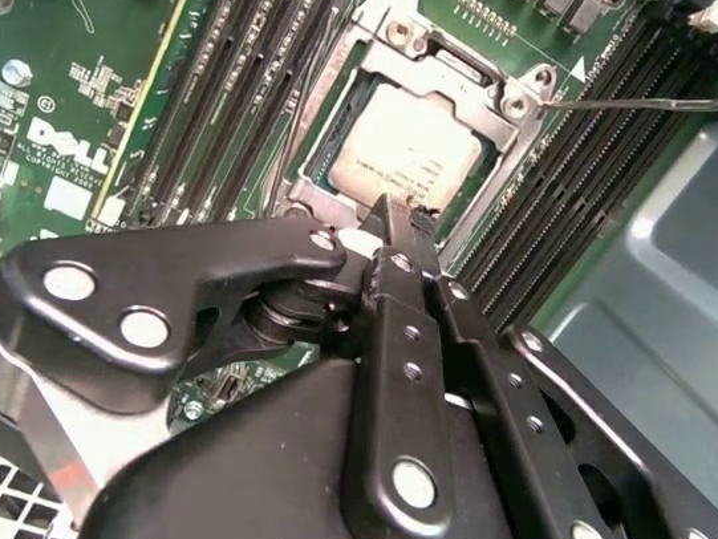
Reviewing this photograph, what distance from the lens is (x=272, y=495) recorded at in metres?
0.061

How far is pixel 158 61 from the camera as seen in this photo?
134mm

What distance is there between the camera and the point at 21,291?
0.065 m

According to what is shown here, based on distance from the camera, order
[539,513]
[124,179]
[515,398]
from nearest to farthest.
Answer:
1. [539,513]
2. [515,398]
3. [124,179]

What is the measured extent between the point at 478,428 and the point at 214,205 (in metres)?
0.127

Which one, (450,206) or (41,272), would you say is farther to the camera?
(450,206)

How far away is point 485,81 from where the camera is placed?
0.566ft

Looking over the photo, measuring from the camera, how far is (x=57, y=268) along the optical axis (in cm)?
7.1

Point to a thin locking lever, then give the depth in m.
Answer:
(660, 102), 0.130 m

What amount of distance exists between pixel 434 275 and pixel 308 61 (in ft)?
0.274

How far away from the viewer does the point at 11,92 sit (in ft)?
0.539

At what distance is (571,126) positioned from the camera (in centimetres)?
18.2

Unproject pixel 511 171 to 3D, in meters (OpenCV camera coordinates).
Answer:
(0.055, -0.035, 0.190)

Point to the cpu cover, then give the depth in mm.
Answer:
(502, 177), 189 mm

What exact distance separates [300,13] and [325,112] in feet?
0.101

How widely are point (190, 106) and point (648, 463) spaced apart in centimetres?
15.6

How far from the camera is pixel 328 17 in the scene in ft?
0.529

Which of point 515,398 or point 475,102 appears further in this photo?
point 475,102

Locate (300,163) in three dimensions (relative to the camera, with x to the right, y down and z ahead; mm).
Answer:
(-20, -36, 179)
